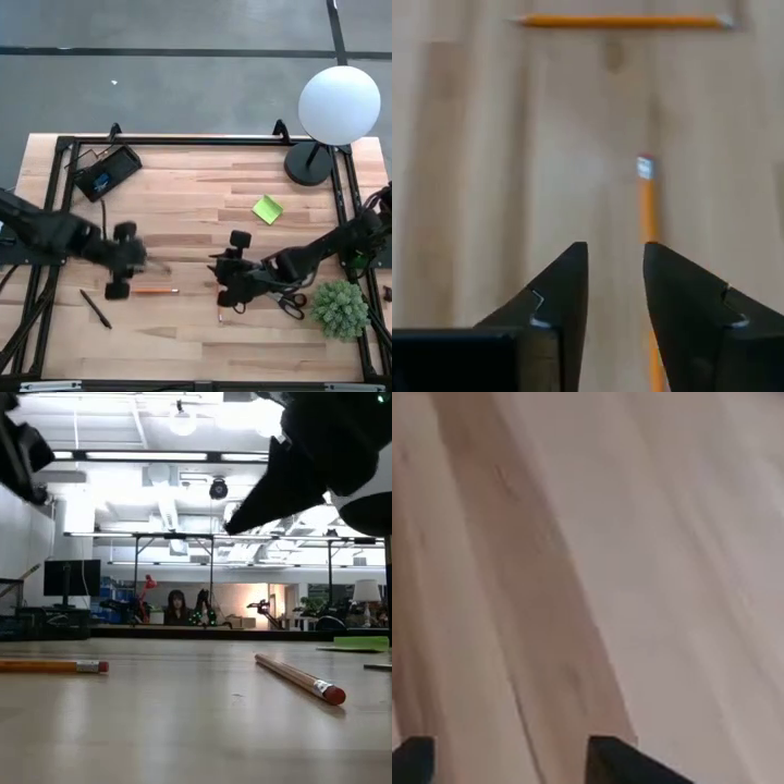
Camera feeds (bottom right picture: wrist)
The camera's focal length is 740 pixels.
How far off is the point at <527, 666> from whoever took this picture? I'd say 26.3 centimetres.
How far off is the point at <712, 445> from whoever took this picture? I'd say 40.1 centimetres.
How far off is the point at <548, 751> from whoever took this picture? I'd say 24.7 centimetres.
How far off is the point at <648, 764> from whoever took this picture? I'd say 9.6 centimetres.
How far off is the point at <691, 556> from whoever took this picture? I'd say 34.0 centimetres.
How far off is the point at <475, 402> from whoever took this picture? I'd say 33.5 centimetres.
